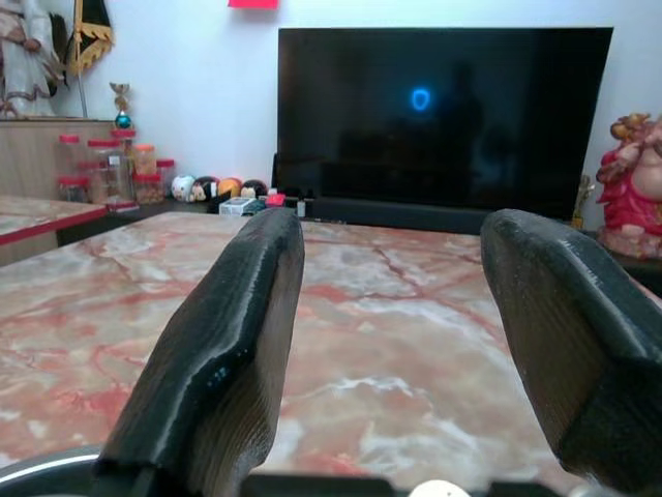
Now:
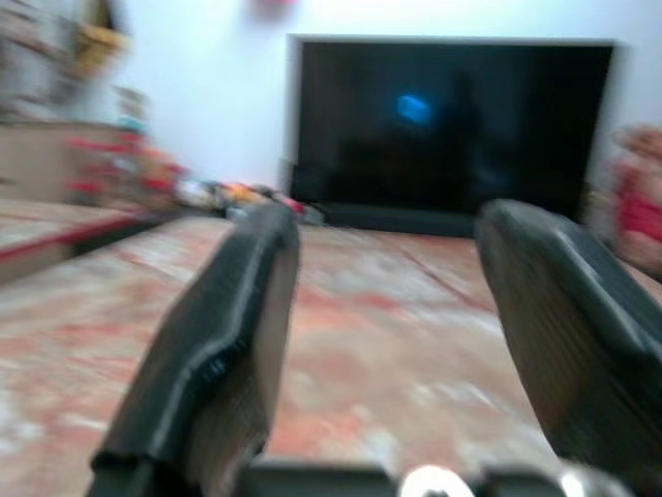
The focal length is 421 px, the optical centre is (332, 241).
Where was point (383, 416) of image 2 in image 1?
[294, 411]
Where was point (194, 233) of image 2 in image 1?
[167, 228]
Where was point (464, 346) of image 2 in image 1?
[405, 341]
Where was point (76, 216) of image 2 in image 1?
[58, 212]
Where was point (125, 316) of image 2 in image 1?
[69, 309]
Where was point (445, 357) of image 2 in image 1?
[380, 352]
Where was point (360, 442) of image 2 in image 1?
hidden
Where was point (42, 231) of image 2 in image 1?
[20, 226]
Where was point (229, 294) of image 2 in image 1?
on the gripper
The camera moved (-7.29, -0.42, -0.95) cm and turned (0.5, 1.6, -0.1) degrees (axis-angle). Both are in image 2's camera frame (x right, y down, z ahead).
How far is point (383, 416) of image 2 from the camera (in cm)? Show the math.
Match in image 1: (294, 411)
Lens distortion: small
Corrected for the turn = (294, 411) rotated by (-0.5, -1.6, 0.1) degrees = (282, 416)
Shift in x = 282 − 383 = -101 px
Pixels from centre = 282 − 332 = -50 px
Depth = (focal length × move right − pixels from centre × move ahead) ÷ shift = (421 × (-7.29) − (-50) × (-0.95)) ÷ (-101) = (-3069.09 − 47.5) ÷ (-101) = -3116.59 ÷ (-101) = 30.9 cm
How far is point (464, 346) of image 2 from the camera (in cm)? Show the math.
Match in image 1: (405, 341)
Lens distortion: small
Corrected for the turn = (405, 341) rotated by (-0.5, -1.6, 0.1) degrees = (393, 345)
Shift in x = 393 − 464 = -71 px
Pixels from centre = 393 − 332 = 61 px
Depth = (focal length × move right − pixels from centre × move ahead) ÷ shift = (421 × (-7.29) − 61 × (-0.95)) ÷ (-71) = (-3069.09 − (-57.95)) ÷ (-71) = -3011.14 ÷ (-71) = 42.4 cm
